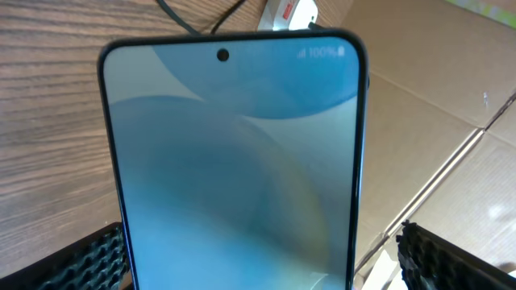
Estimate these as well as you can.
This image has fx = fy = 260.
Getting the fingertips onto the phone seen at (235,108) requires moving 0.01 metres to the left, 0.05 metres up and 0.00 metres back.
